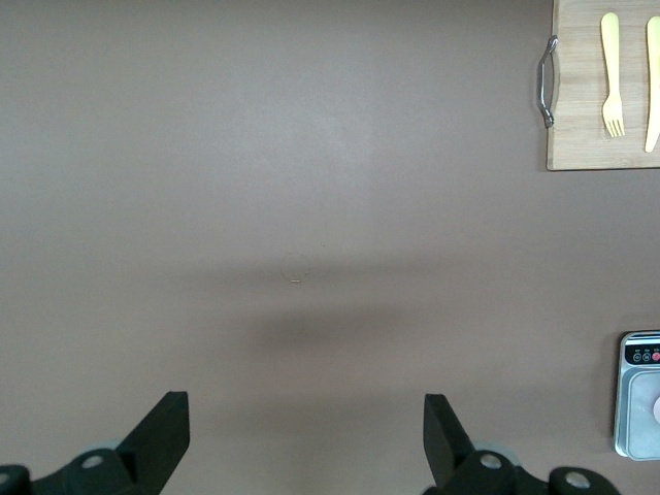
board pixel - 578,102
